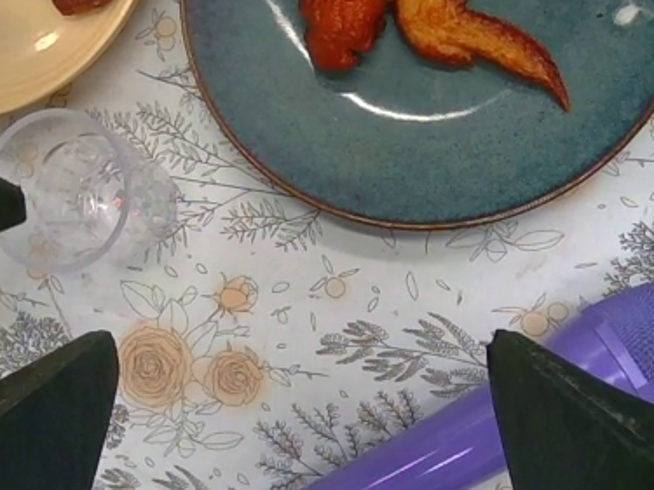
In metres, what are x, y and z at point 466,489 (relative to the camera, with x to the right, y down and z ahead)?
(0.056, 0.099, 0.275)

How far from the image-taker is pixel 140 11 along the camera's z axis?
13.10 inches

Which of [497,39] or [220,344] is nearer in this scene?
[497,39]

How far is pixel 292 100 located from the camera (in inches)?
11.99

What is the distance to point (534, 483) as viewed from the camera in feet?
0.390

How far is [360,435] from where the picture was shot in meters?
0.312

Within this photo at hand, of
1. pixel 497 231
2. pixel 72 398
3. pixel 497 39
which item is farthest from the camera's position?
pixel 497 231

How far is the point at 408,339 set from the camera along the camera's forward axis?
12.16 inches

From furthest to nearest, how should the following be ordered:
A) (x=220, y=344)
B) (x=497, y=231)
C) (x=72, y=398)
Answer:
(x=220, y=344) > (x=497, y=231) > (x=72, y=398)

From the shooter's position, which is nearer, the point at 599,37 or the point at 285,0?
the point at 599,37

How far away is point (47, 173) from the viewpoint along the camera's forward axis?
13.05 inches

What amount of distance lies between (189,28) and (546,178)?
0.164 metres

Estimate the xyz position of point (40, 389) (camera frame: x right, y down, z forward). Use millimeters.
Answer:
(-45, 23, 107)

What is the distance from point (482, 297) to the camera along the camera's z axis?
0.304 meters

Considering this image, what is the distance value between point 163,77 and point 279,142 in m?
0.076

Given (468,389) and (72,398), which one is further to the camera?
(468,389)

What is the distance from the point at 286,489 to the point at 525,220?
164mm

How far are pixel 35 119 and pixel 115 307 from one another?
9.6cm

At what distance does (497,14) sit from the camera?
0.295m

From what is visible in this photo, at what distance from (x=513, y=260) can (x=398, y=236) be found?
0.051 m

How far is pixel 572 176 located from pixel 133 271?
0.204 meters

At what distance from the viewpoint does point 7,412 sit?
0.314 ft

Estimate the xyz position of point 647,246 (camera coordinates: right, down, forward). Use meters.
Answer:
(0.136, 0.001, 0.293)
